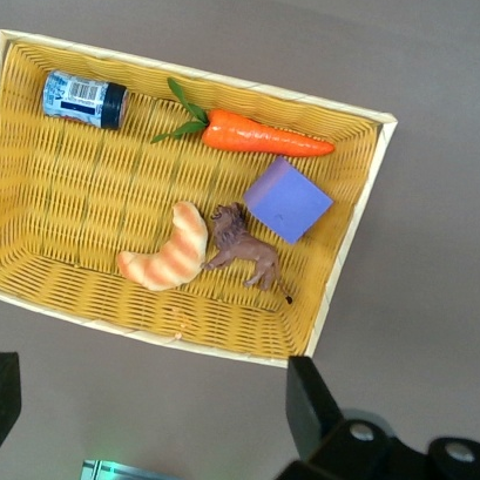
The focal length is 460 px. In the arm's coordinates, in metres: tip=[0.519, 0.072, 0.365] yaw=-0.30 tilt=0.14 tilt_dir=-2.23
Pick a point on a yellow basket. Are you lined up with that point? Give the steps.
Yellow basket: pixel (22, 222)
Where the gripper would land: (190, 177)
Offset right in the picture ≈ -0.198 m
Offset up in the picture ≈ -0.053 m
Picture right, in the arm's axes = (cos(yaw), sin(yaw)) = (cos(-0.30), sin(-0.30)) = (0.955, -0.296)
Picture up, in the arm's axes = (-sin(yaw), cos(yaw)) = (0.296, 0.955)
Move = offset right × picture right + offset up × picture up = -0.198 × (0.955, -0.296) + (-0.053) × (0.296, 0.955) = (-0.205, 0.008) m
New position = tip + move = (0.519, 0.072) + (-0.205, 0.008) = (0.314, 0.080) m
Distance to move = √((-0.205)² + 0.008²) = 0.205 m
Lined up (within 0.02 m)? 0.205 ≥ 0.02, so no
